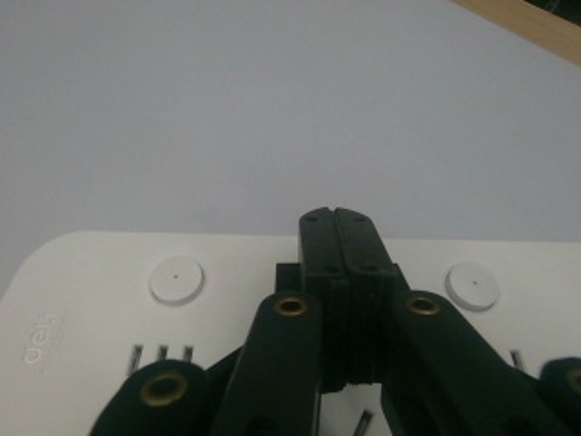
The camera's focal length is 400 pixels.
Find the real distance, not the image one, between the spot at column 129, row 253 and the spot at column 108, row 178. About 75 mm
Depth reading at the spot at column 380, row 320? About 71 mm
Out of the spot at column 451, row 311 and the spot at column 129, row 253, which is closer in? The spot at column 451, row 311
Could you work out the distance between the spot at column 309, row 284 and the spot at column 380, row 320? About 14 mm
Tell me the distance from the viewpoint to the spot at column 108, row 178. About 176 mm
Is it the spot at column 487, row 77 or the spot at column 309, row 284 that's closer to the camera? The spot at column 309, row 284
